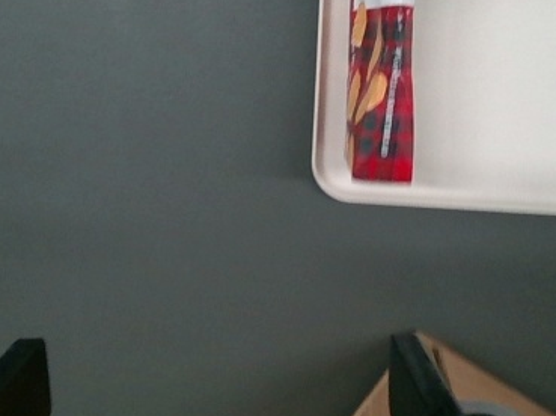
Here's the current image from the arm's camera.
The camera's distance to the surface at [284, 38] comes out to 48 cm.
In camera coordinates, the surface at [12, 275] has a depth of 57 cm.
The vector from the surface at [12, 275] to the surface at [284, 38] has a length of 35 cm.
